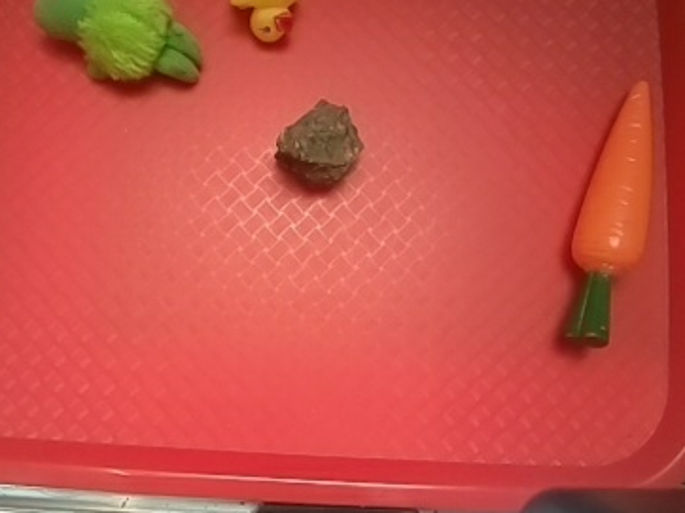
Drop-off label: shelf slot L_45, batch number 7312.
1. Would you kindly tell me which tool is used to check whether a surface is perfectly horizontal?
A spirit level
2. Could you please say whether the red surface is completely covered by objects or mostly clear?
The red surface is mostly clear.
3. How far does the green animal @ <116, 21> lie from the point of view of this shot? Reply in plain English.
From the viewpoint of this photo, the green animal @ <116, 21> is 27.3 centimetres away.
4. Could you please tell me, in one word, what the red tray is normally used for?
Carrying
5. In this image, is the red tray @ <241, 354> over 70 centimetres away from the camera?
No
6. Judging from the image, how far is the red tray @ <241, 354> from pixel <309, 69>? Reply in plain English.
The 3D distance between the red tray @ <241, 354> and pixel <309, 69> comes to 13.7 centimetres.
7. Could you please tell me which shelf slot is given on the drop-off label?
Shelf slot L_45
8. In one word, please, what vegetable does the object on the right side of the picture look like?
Carrot
